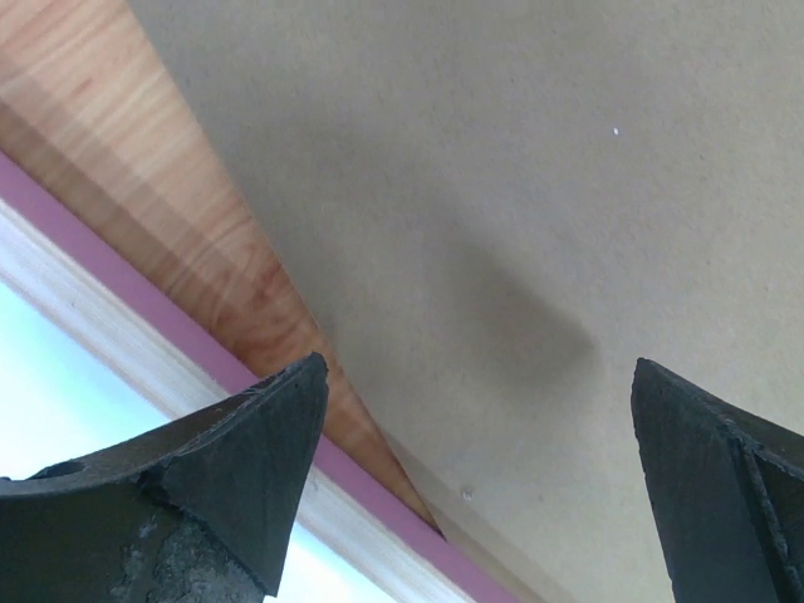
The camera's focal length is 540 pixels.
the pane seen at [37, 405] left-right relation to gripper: left
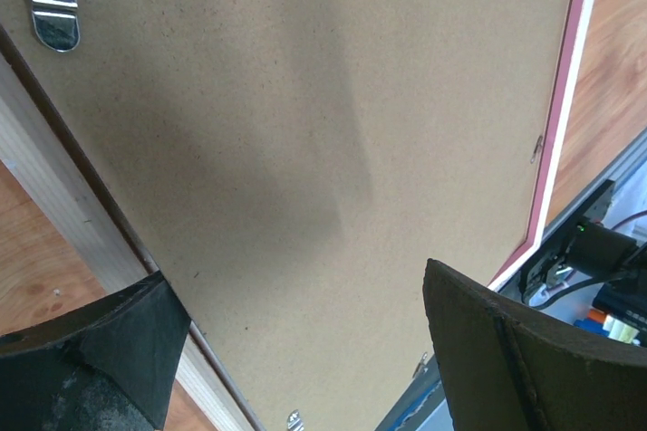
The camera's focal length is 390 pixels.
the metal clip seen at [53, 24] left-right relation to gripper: left
